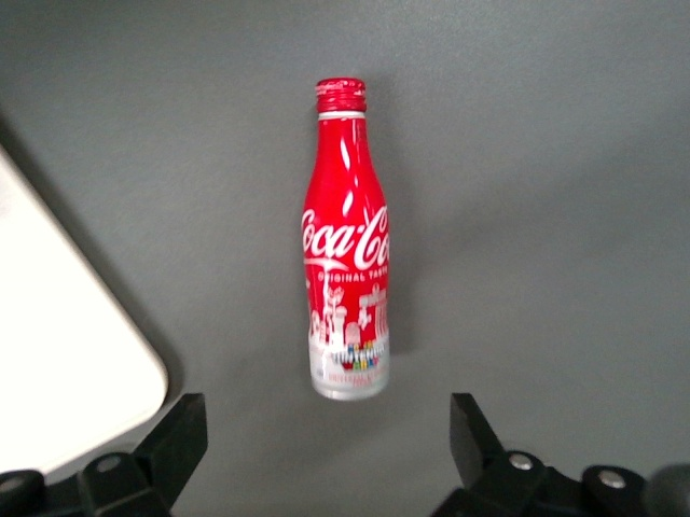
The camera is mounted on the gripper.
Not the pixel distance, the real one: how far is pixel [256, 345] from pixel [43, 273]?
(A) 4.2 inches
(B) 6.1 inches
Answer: (B)
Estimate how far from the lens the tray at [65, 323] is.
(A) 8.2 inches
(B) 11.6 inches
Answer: (B)
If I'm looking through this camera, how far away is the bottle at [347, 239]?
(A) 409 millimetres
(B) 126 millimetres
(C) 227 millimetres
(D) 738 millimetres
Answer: (C)
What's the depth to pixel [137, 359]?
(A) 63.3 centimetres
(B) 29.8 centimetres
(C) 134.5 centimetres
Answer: (B)
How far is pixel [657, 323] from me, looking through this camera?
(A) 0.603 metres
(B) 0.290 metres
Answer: (B)
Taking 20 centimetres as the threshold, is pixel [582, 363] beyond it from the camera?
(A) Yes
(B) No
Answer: (A)
